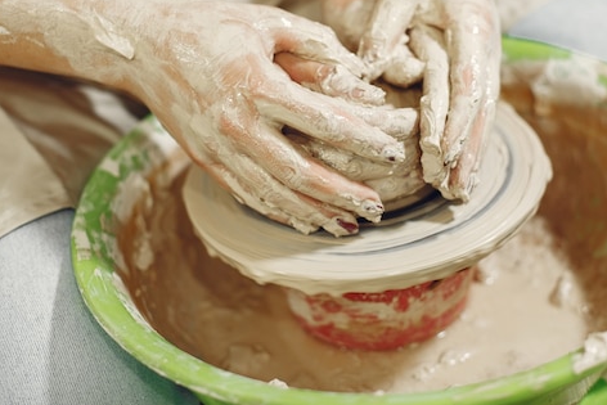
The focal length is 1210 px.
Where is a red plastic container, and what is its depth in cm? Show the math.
Pixel: (383, 313)
Edges: (301, 323), (466, 302)
Size in the image = √((466 - 301)² + (323 - 302)²) = 166 px
Actual size ≈ 10.4 cm
Depth = focal length × actual size / size in the image = 1210 × 10.4 / 166 = 75.8 cm
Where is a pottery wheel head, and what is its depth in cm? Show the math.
Pixel: (389, 242)
Edges: (214, 255), (543, 193)
Size in the image = √((543 - 214)² + (255 - 193)²) = 335 px
Actual size ≈ 19.6 cm
Depth = focal length × actual size / size in the image = 1210 × 19.6 / 335 = 70.8 cm
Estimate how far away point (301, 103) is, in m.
0.659
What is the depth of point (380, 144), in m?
0.664
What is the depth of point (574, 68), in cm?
81.2
